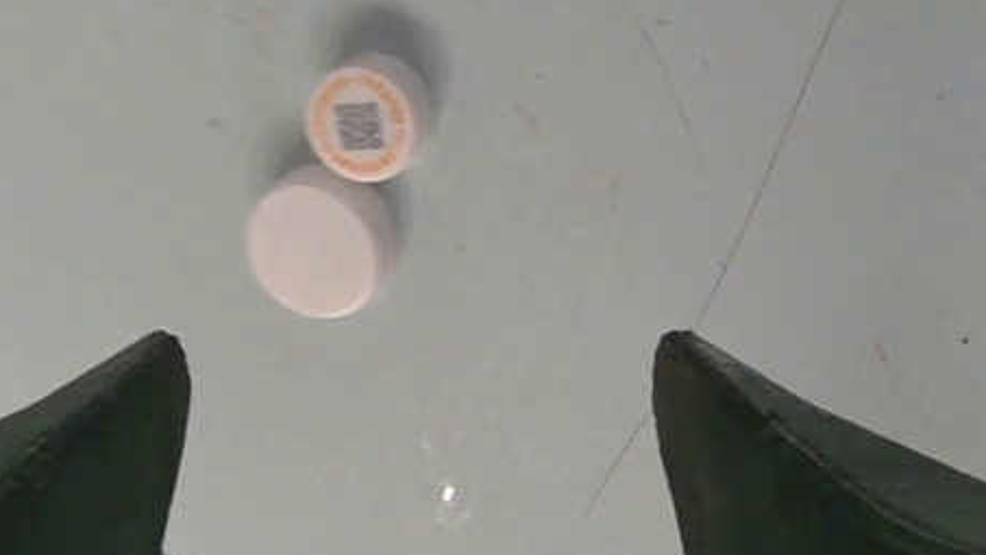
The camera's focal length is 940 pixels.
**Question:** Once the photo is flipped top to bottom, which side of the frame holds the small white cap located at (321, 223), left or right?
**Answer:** Left.

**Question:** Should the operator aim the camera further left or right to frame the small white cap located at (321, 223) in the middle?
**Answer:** Left.

